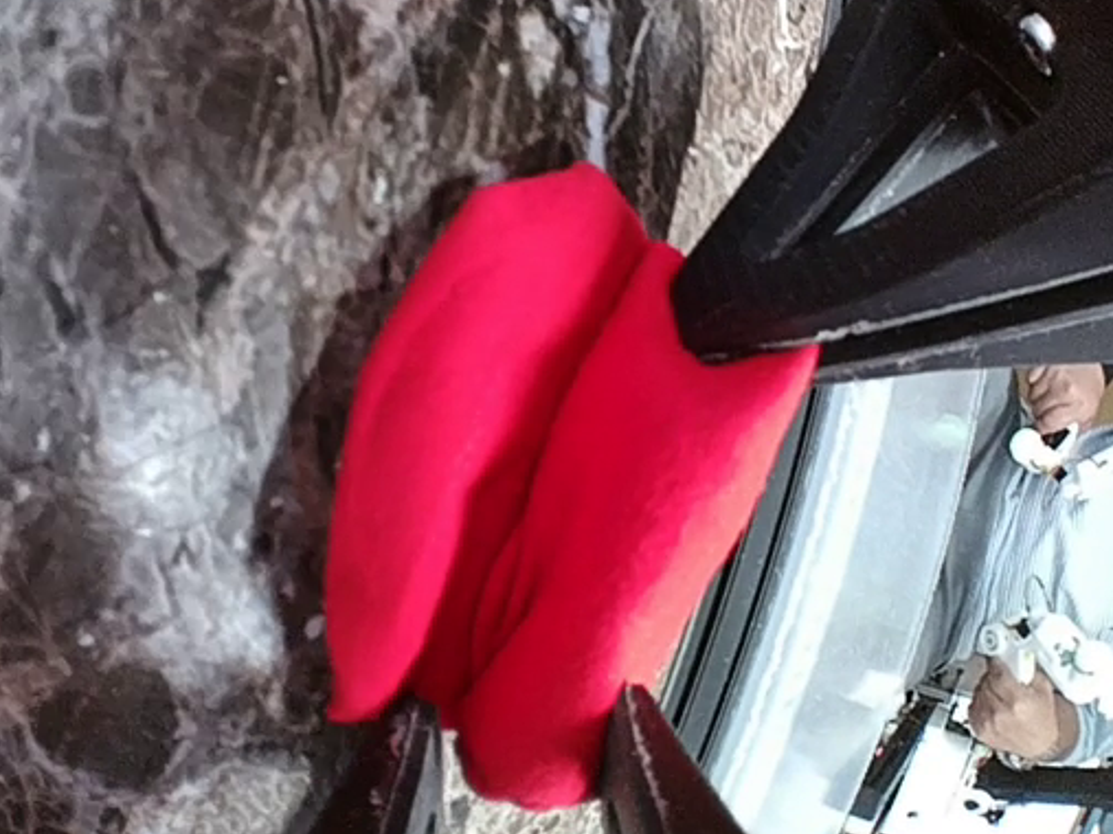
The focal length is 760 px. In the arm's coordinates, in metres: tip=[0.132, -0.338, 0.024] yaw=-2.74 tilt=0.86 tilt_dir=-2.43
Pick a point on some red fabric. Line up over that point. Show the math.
Red fabric: pixel (552, 472)
Going straight down, the gripper lands at: (518, 713)
Error right in the picture ~ 0.010 m
Error up in the picture ~ 0.032 m
Picture right, in the arm's axes = (cos(yaw), sin(yaw)) = (cos(-2.74), sin(-2.74)) = (-0.920, -0.391)
Picture up, in the arm's axes = (-sin(yaw), cos(yaw)) = (0.391, -0.920)
Move = error right * picture right + error up * picture up = 0.010 * (-0.920, -0.391) + 0.032 * (0.391, -0.920) = (0.003, -0.033) m
Target = tip + move = (0.132, -0.338) + (0.003, -0.033) = (0.135, -0.371) m
Distance to move = sqrt(0.003**2 + (-0.033)**2) = 0.033 m
Already lined up (within 0.02 m)? 0.033 >= 0.02, so no
